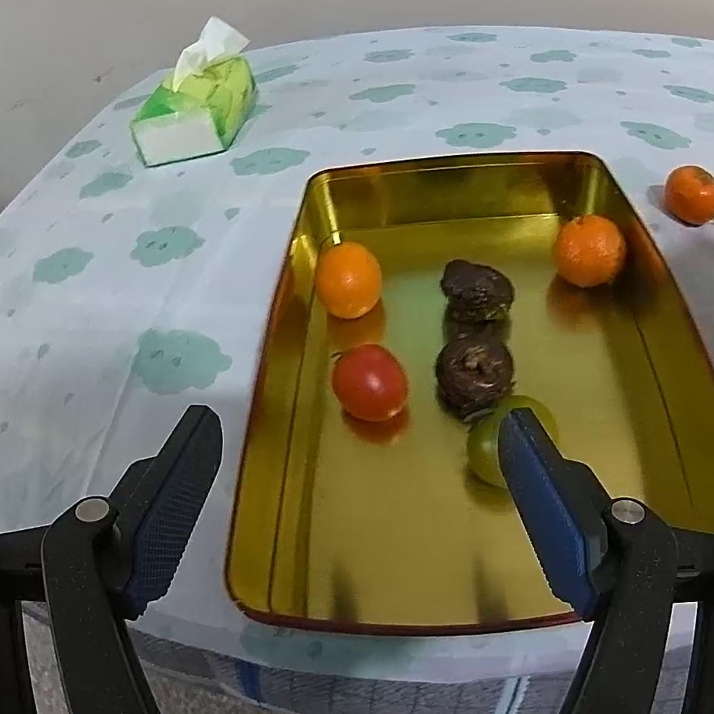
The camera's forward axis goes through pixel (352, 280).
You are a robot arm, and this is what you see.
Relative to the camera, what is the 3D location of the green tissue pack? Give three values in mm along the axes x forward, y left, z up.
404, 151, 154
